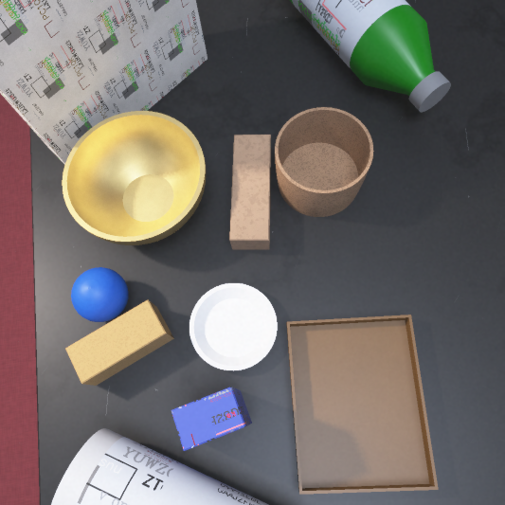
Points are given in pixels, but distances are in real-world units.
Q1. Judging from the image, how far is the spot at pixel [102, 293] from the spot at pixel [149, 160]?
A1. ~0.132m

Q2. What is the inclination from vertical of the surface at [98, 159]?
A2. ~31°

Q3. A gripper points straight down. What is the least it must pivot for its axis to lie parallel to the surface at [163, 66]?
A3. ~0°

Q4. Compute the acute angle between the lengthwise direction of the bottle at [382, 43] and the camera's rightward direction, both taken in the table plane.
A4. ~58°

